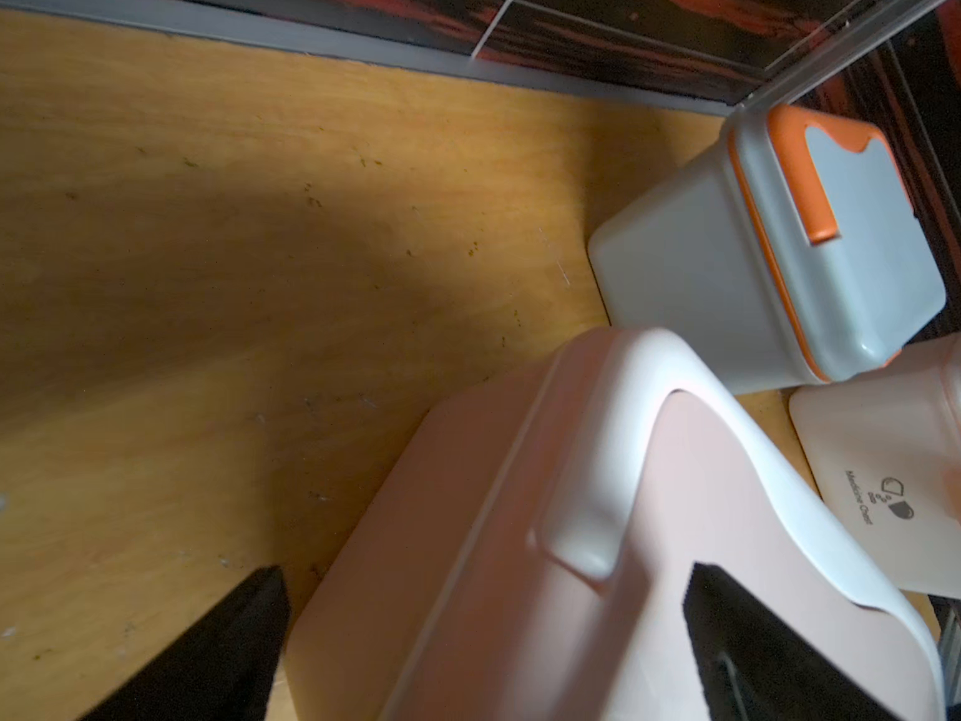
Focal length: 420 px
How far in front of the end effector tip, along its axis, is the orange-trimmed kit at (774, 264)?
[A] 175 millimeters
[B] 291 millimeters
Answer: A
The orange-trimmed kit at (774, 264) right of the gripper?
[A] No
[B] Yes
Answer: B
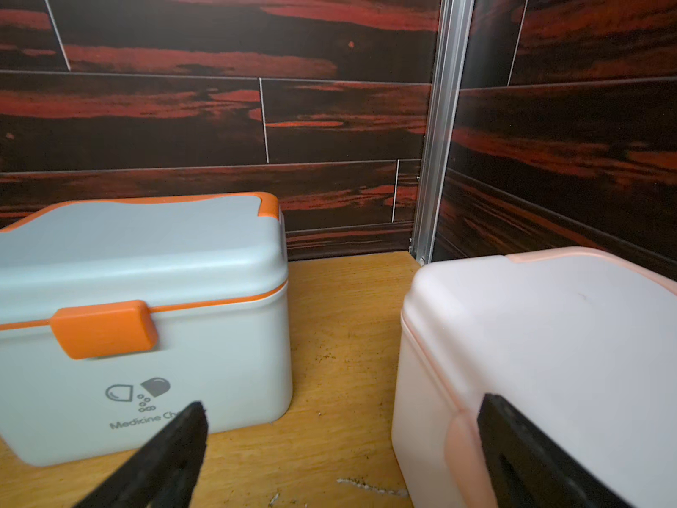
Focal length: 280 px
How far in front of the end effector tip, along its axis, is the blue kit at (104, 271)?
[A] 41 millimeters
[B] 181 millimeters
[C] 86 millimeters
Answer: C
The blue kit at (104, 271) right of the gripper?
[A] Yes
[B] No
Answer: B
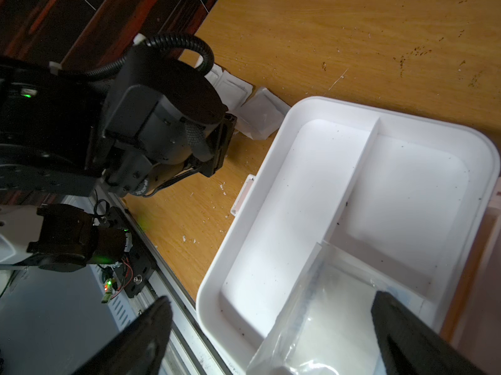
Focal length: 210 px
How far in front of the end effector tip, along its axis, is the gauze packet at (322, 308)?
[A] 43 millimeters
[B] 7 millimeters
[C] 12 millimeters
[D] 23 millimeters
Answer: A
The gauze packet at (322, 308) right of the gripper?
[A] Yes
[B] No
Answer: A
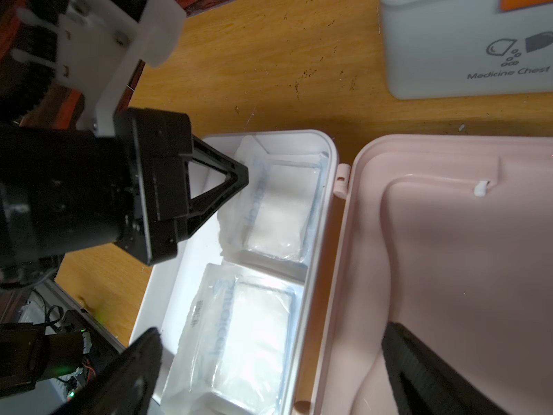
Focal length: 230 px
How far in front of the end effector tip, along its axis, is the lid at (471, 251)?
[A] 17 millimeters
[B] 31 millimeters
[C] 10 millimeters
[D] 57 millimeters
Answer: D
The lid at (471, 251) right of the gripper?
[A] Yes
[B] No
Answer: A
